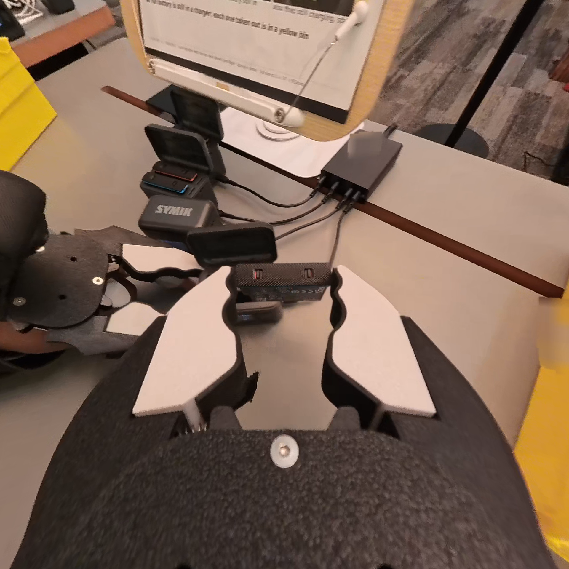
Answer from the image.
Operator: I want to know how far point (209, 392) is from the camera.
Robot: roughly 6.5 cm
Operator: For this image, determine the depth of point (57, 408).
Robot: roughly 22.9 cm
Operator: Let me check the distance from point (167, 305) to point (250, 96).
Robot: roughly 23.6 cm
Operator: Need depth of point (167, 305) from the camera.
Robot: roughly 26.9 cm
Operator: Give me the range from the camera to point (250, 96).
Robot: roughly 24.0 cm
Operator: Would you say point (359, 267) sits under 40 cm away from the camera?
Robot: yes
